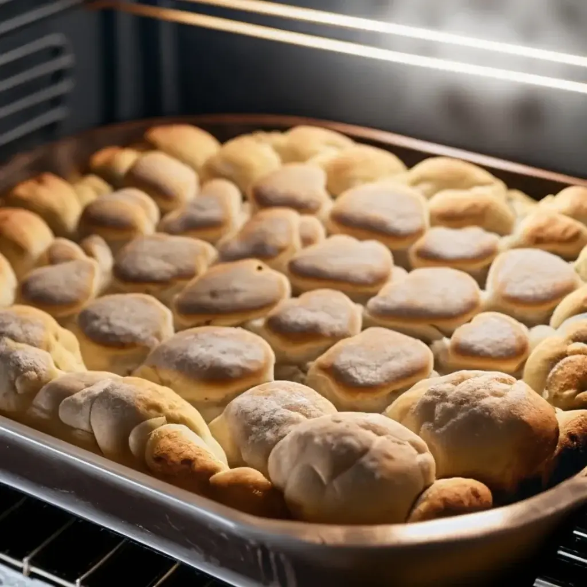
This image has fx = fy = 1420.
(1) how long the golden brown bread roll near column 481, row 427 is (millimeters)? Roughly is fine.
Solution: around 71 millimetres
